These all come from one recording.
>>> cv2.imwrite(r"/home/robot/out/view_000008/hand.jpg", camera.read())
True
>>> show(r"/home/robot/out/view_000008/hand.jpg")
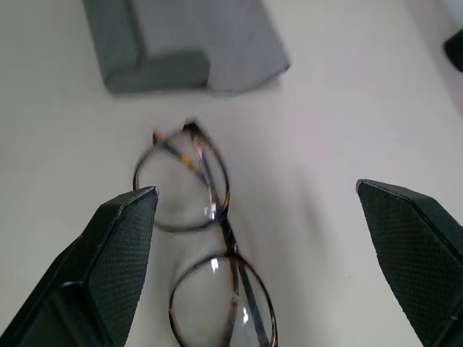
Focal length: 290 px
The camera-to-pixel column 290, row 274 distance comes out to 17 cm.
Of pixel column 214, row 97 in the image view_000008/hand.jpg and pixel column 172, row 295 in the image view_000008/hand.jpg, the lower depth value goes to pixel column 172, row 295 in the image view_000008/hand.jpg.
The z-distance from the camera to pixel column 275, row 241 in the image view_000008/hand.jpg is 17 cm.
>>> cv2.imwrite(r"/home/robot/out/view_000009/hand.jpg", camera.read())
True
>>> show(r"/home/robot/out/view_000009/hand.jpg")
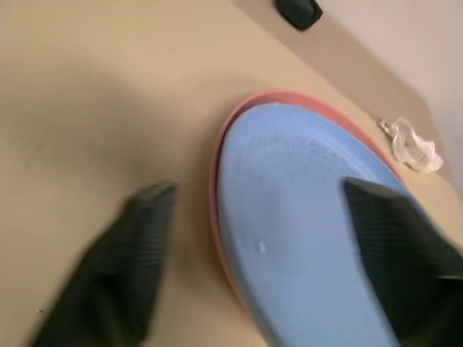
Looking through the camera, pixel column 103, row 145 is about 15 cm away.
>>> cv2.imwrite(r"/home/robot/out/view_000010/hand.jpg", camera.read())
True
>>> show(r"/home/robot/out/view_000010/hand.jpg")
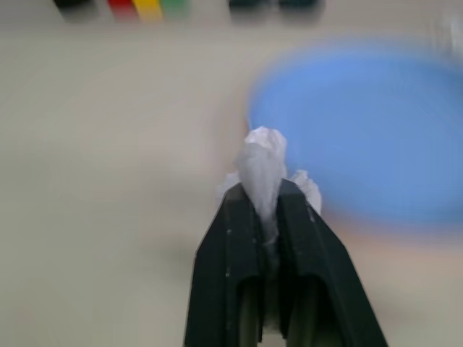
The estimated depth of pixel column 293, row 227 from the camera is 6 cm.
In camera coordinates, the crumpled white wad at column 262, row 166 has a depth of 8 cm.
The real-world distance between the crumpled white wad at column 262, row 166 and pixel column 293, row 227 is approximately 2 cm.
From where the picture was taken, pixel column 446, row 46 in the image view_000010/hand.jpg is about 29 cm away.
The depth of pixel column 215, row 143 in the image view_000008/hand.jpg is 18 cm.
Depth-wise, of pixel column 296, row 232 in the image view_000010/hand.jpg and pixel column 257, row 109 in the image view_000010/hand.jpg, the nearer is pixel column 296, row 232 in the image view_000010/hand.jpg.
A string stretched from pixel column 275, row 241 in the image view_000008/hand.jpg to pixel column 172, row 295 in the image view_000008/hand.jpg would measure 7 cm.
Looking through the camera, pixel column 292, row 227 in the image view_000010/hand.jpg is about 6 cm away.
